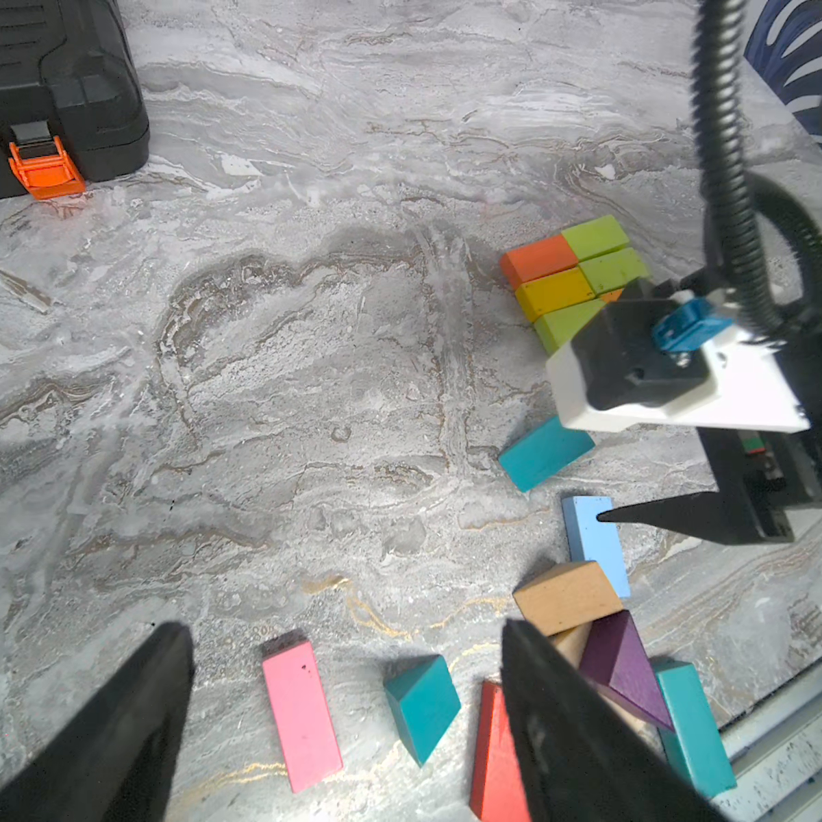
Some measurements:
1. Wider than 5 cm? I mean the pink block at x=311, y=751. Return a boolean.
False
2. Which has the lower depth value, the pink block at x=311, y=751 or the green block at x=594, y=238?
The pink block.
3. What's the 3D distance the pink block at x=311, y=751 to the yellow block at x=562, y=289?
34.8 cm.
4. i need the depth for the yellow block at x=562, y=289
37.5 cm.
